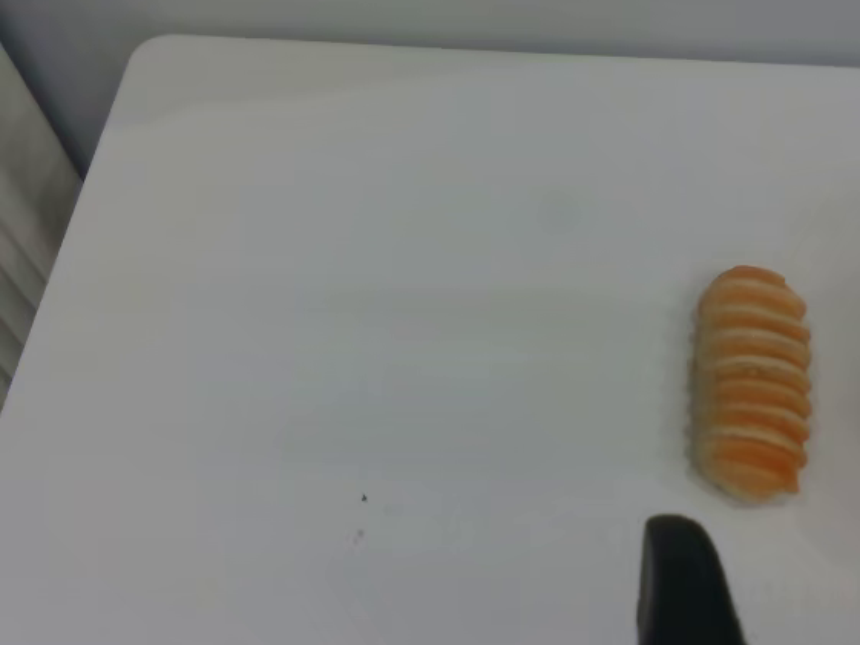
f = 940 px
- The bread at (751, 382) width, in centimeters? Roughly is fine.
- 7 cm
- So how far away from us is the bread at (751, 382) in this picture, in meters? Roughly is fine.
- 0.52 m
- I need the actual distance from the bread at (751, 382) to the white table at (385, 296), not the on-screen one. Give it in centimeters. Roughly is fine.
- 23 cm
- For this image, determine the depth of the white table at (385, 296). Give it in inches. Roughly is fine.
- 23 in
